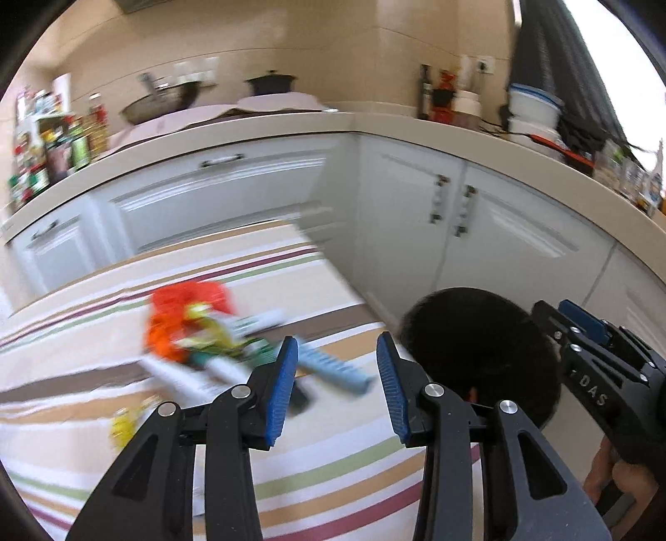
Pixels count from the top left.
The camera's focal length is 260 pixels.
**whats closer to the camera pixel column 271, row 373 or pixel column 156, row 335**
pixel column 271, row 373

**What's the distance between the pale blue tube at pixel column 337, row 373 and pixel column 156, row 335 in centimetres? No need to be exact.**
around 16 cm

**Quick check: how far is the crumpled red-orange wrapper at pixel column 178, row 316 from the white tube at pixel column 183, row 379 in centimetres? No need to be exact.**
around 8 cm

